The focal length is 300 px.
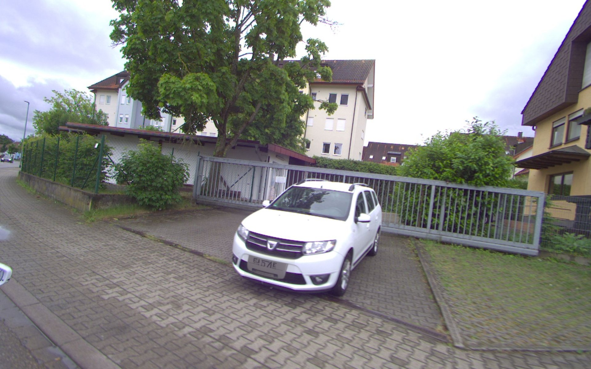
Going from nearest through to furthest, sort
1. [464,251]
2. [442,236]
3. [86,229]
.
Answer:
[86,229]
[464,251]
[442,236]

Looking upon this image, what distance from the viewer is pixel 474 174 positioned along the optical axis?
27.7 feet

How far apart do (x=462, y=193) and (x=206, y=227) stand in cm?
710

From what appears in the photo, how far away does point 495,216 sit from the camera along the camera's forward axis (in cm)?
849

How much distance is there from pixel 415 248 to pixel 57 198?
37.0ft

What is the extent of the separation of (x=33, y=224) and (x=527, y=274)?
10.8 m

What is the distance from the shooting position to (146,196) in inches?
336

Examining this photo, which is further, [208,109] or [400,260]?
[208,109]

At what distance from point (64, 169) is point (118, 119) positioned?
134ft

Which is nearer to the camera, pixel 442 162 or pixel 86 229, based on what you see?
pixel 86 229

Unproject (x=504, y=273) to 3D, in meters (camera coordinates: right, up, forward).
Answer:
(4.14, -1.56, 6.07)

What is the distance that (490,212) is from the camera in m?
8.33

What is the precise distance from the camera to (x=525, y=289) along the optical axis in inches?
207

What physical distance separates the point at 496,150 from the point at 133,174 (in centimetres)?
1032

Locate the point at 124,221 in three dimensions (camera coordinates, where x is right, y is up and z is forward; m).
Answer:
(-4.55, -0.74, 8.02)

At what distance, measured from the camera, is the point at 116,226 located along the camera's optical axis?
7455 millimetres

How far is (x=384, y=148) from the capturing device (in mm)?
61119

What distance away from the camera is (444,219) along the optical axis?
8.69 meters

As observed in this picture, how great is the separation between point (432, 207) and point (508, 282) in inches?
126

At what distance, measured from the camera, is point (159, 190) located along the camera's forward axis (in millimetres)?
8713

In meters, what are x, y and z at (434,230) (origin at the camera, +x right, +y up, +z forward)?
(3.96, -1.05, 8.75)

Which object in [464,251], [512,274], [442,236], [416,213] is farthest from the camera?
[416,213]

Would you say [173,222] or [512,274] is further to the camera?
[173,222]
